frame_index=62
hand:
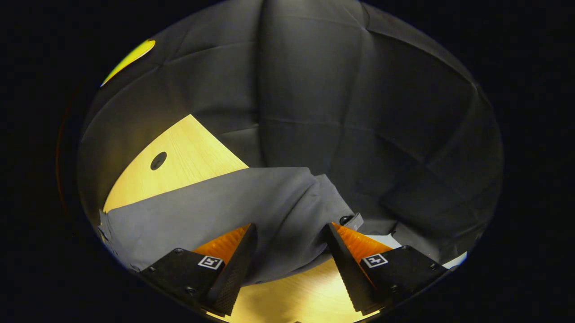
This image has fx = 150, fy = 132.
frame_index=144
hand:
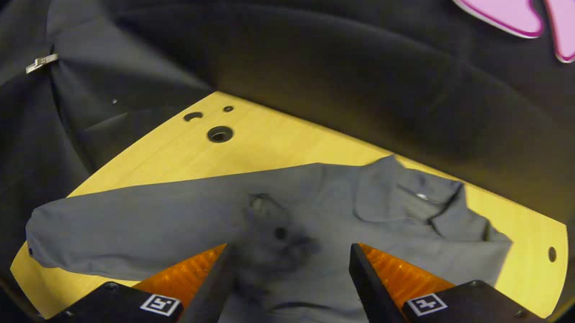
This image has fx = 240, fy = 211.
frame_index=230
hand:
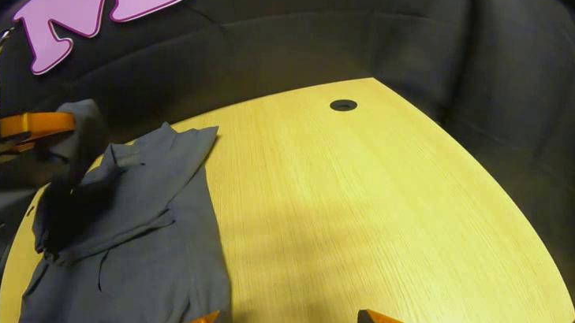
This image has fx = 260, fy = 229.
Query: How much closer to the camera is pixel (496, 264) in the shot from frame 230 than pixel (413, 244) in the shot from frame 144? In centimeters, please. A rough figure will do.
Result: 11
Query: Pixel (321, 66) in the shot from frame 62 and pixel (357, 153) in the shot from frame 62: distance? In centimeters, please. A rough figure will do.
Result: 35
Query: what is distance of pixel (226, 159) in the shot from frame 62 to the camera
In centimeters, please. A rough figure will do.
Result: 24
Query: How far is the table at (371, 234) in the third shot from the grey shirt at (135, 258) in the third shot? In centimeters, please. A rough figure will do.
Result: 30
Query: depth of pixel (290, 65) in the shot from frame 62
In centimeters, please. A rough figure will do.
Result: 30
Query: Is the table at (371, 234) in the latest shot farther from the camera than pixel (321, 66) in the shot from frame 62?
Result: no
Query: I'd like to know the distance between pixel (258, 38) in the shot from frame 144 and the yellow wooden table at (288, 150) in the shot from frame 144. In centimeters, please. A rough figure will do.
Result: 24
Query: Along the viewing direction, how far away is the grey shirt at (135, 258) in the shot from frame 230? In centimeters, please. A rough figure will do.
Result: 27
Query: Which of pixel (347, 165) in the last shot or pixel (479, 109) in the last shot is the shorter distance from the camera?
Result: pixel (347, 165) in the last shot
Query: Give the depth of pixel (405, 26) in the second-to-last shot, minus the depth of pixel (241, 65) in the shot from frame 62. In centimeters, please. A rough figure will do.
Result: -12
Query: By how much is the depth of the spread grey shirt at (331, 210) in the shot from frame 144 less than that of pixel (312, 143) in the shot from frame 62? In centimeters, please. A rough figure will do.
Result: 16
